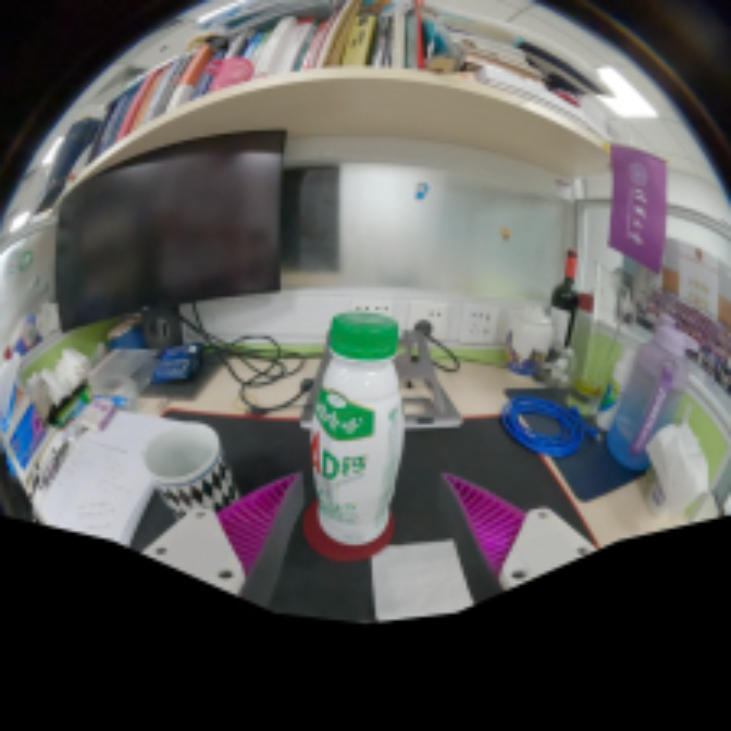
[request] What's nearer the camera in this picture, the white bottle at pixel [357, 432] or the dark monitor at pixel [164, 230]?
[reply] the white bottle
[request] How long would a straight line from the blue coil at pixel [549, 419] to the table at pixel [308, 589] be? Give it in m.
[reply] approximately 0.442 meters
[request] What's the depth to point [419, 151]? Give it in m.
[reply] approximately 0.450 meters
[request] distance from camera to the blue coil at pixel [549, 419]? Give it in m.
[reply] approximately 0.411 meters
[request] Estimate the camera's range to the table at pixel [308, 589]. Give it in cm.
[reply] approximately 18.1 centimeters
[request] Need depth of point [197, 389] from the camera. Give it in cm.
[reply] approximately 45.0 centimeters
